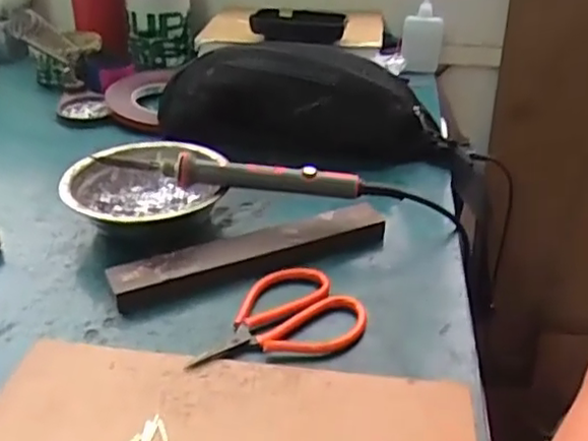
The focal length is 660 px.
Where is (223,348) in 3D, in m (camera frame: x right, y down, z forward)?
(-0.043, 0.078, 0.406)

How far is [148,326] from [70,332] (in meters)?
0.05

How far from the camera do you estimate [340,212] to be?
0.52 meters

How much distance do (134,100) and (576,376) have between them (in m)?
0.77

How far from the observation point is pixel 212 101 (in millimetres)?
644

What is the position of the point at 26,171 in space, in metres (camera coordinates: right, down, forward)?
(-0.250, -0.046, 0.618)

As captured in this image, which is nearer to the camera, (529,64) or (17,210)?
(17,210)

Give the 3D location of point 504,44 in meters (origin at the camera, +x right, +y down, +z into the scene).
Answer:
(0.258, -0.216, 0.798)

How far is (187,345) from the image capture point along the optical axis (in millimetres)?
413

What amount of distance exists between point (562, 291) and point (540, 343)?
0.09m

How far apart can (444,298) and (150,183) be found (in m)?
0.26

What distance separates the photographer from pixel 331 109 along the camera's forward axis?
24.85 inches

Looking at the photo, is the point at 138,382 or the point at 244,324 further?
the point at 244,324

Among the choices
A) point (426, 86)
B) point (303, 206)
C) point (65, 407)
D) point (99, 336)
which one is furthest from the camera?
point (426, 86)

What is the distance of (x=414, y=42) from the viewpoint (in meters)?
0.79

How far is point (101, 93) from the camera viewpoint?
73.1cm

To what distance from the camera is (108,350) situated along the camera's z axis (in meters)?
0.41

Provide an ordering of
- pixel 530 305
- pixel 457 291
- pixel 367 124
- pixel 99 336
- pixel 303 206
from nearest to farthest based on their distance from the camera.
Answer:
pixel 99 336
pixel 457 291
pixel 303 206
pixel 367 124
pixel 530 305

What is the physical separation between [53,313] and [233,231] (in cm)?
15.6

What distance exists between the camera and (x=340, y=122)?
634mm

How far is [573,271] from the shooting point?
0.95 m

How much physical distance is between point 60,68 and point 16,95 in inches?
2.52
